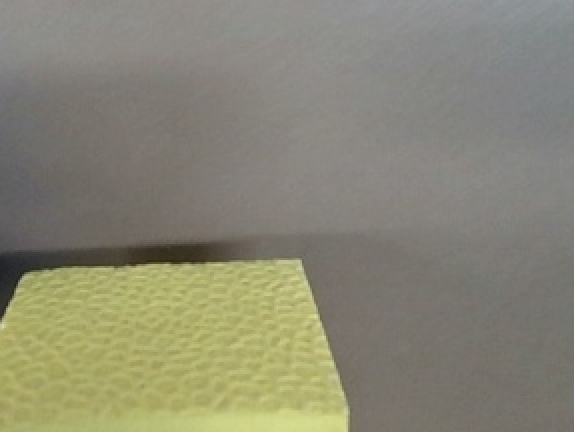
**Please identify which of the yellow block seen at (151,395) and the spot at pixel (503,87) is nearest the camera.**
the yellow block seen at (151,395)

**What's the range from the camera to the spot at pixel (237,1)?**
around 7.3 in

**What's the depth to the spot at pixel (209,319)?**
around 5.6 in

